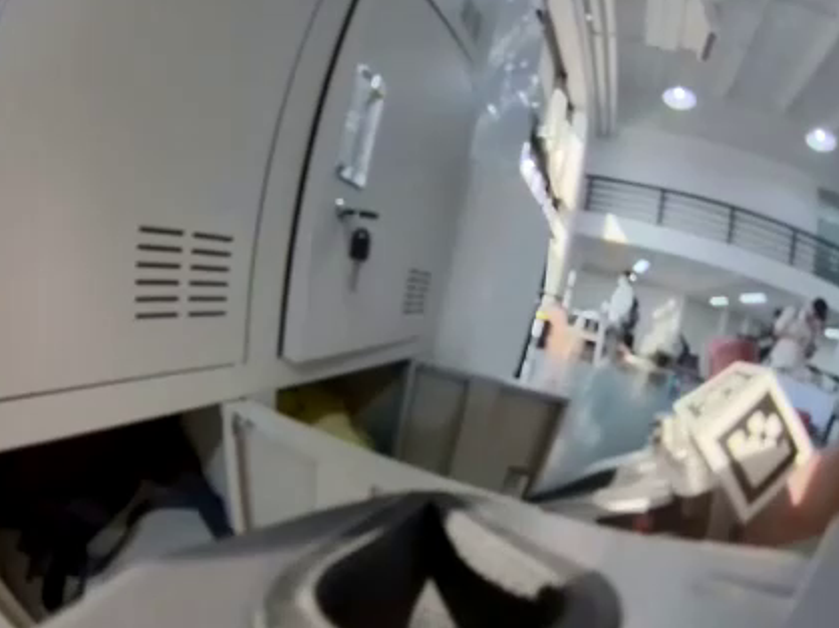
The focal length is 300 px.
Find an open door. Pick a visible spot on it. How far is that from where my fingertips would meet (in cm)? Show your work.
Where the fingertips would meet: at (446, 484), depth ≈ 11.0 cm
Open door: at (474, 424), depth ≈ 46.8 cm
Forward = object depth − fingertip depth = 46.8 − 11.0 = 35.8 cm
Right of the fingertips ≈ 6.9 cm
Down from the fingertips ≈ 7.2 cm
Total distance = √(forward² + right² + down²) = √(35.8² + 6.9² + 7.2²) = 37.2 cm
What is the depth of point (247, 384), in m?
0.25
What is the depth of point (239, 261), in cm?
21.1
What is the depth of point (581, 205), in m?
5.08
